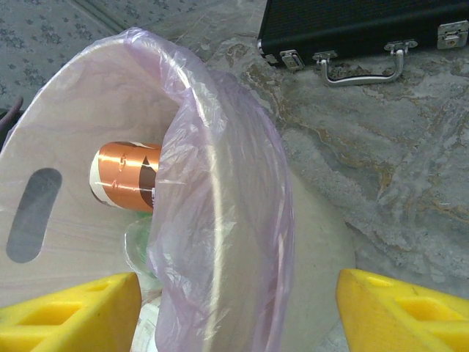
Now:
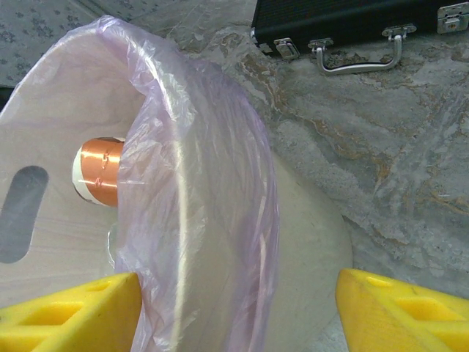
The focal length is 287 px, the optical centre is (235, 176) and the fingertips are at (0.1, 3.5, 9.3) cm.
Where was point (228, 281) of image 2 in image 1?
[256, 277]
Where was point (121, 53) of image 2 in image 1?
[147, 62]
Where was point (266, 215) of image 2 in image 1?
[284, 216]
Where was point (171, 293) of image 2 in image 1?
[207, 287]
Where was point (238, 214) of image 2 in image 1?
[262, 214]
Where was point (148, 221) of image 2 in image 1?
[179, 219]
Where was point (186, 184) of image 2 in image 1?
[219, 185]
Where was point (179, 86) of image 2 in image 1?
[211, 94]
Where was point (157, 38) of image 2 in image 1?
[185, 49]
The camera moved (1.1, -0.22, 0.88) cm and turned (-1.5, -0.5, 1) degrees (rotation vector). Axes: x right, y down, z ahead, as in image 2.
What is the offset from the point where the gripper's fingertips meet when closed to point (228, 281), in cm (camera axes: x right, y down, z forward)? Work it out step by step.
In image 1: (256, 277)
Lens distortion: small
Without the rotation = (256, 277) rotated by (1.5, 0.5, -1) degrees = (260, 268)
Parallax in x = 260 - 228 = 32 px
Pixels from centre = 260 - 235 = 25 px
Depth = (focal length · move right - pixels from centre · move ahead) / parallax = (287 · 1.1 - 25 · 0.88) / 32 = (315.7 - 22) / 32 = 293.7 / 32 = 9.2 cm
Right of the camera = (x - centre x) · depth / focal length = (228 - 235) · 9.2 / 287 = -0.2 cm
Down from the camera = (y - centre y) · depth / focal length = (281 - 176) · 9.2 / 287 = 3.4 cm
From the fingertips = (right, down, depth) - fingertips = (-0.2, 3.4, 9.2) - (0.1, 3.5, 9.3) = (-0.3, -0.1, -0.1) cm
Would the fingertips close on that exact spot? yes
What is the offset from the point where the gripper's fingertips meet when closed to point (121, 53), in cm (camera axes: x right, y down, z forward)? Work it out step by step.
In image 1: (147, 62)
Lens distortion: small
Without the rotation = (147, 62) rotated by (1.5, 0.5, -1) degrees = (147, 55)
Parallax in x = 147 - 121 = 26 px
Pixels from centre = 147 - 235 = -88 px
Depth = (focal length · move right - pixels from centre · move ahead) / parallax = (287 · 1.1 - (-88) · 0.88) / 26 = (315.7 - (-77.44)) / 26 = 393.14 / 26 = 15.1 cm
Right of the camera = (x - centre x) · depth / focal length = (121 - 235) · 15.1 / 287 = -6.0 cm
Down from the camera = (y - centre y) · depth / focal length = (53 - 176) · 15.1 / 287 = -6.5 cm
From the fingertips = (right, down, depth) - fingertips = (-6.0, -6.5, 15.1) - (0.1, 3.5, 9.3) = (-6.1, -10.0, 5.8) cm
Would the fingertips close on that exact spot? no
